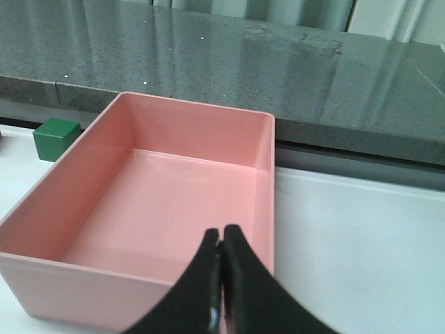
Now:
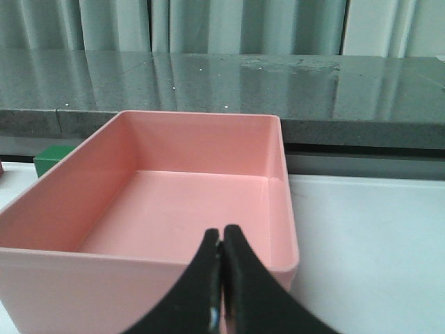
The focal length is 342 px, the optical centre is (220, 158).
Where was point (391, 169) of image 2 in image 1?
[372, 172]
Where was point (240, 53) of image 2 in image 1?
[245, 16]
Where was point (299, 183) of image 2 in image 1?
[284, 177]
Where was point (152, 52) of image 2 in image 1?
[153, 6]
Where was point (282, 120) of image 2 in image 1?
[277, 118]
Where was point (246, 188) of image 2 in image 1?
[235, 180]
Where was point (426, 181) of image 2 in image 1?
[401, 186]
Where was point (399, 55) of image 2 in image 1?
[404, 38]
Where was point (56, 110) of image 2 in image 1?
[55, 83]
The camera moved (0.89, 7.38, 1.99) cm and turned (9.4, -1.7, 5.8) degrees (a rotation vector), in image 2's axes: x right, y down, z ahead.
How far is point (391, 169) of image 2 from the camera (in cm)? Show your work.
Match in image 1: (372, 172)
Lens distortion: small
Corrected for the turn = (372, 172) rotated by (-9.4, 1.7, -5.8) degrees = (391, 213)
Shift in y = 213 - 169 = 44 px
Pixels from centre = 213 - 158 = 55 px
Depth = (focal length * move down - pixels from centre * move ahead) / shift = (342 * 7.38 - 55 * 1.99) / 44 = (2523.96 - 109.45) / 44 = 2414.51 / 44 = 54.9 cm
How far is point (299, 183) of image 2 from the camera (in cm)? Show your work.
Match in image 1: (284, 177)
Lens distortion: small
Corrected for the turn = (284, 177) rotated by (-9.4, 1.7, -5.8) degrees = (301, 227)
Shift in y = 227 - 183 = 44 px
Pixels from centre = 227 - 158 = 69 px
Depth = (focal length * move down - pixels from centre * move ahead) / shift = (342 * 7.38 - 69 * 1.99) / 44 = (2523.96 - 137.31) / 44 = 2386.65 / 44 = 54.2 cm
